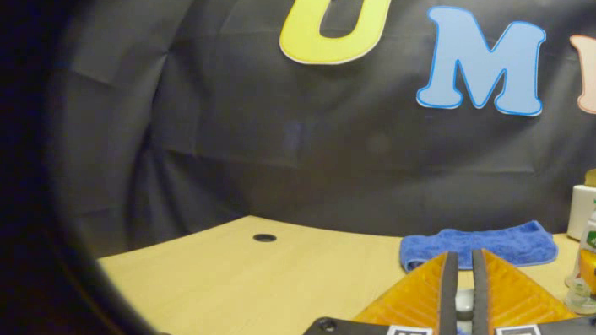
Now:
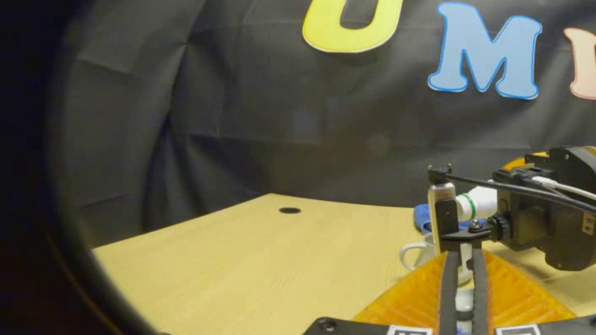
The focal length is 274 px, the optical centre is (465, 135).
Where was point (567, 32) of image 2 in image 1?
[573, 40]
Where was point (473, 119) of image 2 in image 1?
[469, 139]
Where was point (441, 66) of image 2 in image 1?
[431, 79]
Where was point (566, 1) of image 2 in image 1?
[571, 5]
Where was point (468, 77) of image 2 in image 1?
[462, 91]
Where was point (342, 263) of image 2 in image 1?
[312, 312]
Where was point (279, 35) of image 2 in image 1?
[256, 46]
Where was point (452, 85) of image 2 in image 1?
[444, 101]
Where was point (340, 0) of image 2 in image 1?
[321, 6]
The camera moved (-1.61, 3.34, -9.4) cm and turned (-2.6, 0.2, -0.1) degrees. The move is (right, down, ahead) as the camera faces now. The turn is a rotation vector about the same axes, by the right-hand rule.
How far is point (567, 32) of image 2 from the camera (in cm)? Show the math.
Match in image 1: (573, 40)
Lens distortion: too large to triangulate
Estimated depth ≈ 86.8 cm
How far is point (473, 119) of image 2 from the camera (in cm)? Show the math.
Match in image 1: (469, 139)
Lens distortion: small
Without the rotation = (469, 139) rotated by (2.6, -0.2, 0.1) degrees = (468, 127)
Disparity in y = 127 − 119 = 8 px, too small to triangulate
Estimated depth ≈ 78.4 cm
